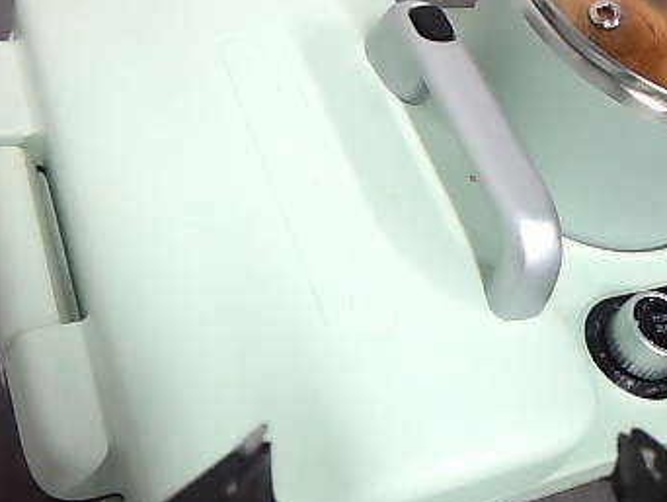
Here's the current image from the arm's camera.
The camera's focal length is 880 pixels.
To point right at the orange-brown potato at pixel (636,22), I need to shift 7.9 cm to the right and 2.9 cm up.
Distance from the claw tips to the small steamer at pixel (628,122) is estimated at 25.6 cm.
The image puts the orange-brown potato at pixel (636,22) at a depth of 37.8 cm.
